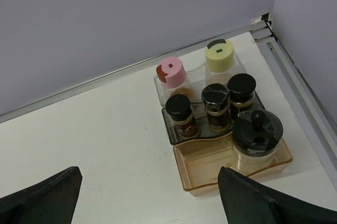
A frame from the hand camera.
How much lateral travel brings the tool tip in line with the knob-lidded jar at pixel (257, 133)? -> 14.0 centimeters right
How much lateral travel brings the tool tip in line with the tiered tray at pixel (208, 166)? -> 10.8 centimeters right
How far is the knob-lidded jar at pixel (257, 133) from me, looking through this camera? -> 29.5 centimeters
